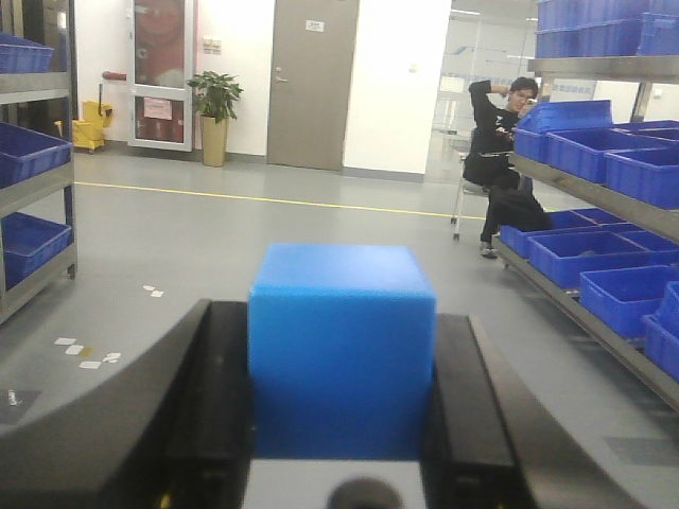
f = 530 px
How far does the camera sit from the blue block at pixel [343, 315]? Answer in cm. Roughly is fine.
9

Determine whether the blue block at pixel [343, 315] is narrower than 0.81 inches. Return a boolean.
false

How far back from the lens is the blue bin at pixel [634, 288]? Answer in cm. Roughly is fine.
233

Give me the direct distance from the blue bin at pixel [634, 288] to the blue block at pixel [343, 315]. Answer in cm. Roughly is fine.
261

